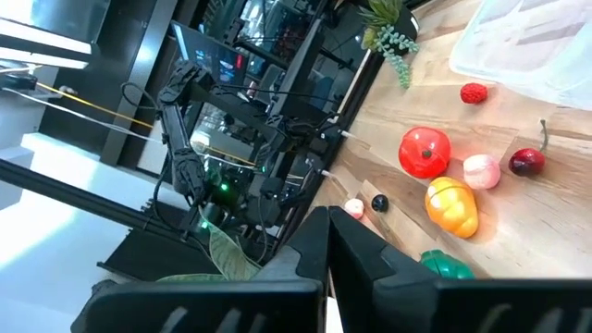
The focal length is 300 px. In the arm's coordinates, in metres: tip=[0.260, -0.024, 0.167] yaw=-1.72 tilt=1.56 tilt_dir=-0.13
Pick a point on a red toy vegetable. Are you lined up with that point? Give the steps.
Red toy vegetable: at (424, 149)
Spot straight below the gripper: right of the picture
Offset right in the picture ≈ 0.014 m, ignoring height (the point only appears left of the landing spot because of the viewpoint)
Offset up in the picture ≈ 0.225 m
Picture right, in the arm's axes = (cos(yaw), sin(yaw)) = (cos(-1.72), sin(-1.72)) = (-0.149, -0.989)
Picture up, in the arm's axes = (-sin(yaw), cos(yaw)) = (0.989, -0.149)
Move = offset right * picture right + offset up * picture up = 0.014 * (-0.149, -0.989) + 0.225 * (0.989, -0.149) = (0.220, -0.047) m
New position = tip + move = (0.260, -0.024) + (0.220, -0.047) = (0.480, -0.071) m
Distance to move = sqrt(0.220^2 + (-0.047)^2) = 0.225 m
Lined up (within 0.02 m)? 0.225 >= 0.02, so no
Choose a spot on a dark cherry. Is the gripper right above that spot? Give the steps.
Dark cherry: at (381, 200)
Spot straight below the gripper: right of the picture
Offset right in the picture ≈ -0.083 m
Offset up in the picture ≈ 0.283 m
Picture right, in the arm's axes = (cos(yaw), sin(yaw)) = (cos(-1.72), sin(-1.72)) = (-0.149, -0.989)
Picture up, in the arm's axes = (-sin(yaw), cos(yaw)) = (0.989, -0.149)
Move = offset right * picture right + offset up * picture up = -0.083 * (-0.149, -0.989) + 0.283 * (0.989, -0.149) = (0.292, 0.040) m
New position = tip + move = (0.260, -0.024) + (0.292, 0.040) = (0.552, 0.016) m
Distance to move = sqrt(0.292^2 + 0.040^2) = 0.295 m
Lined up (within 0.02 m)? 0.295 >= 0.02, so no
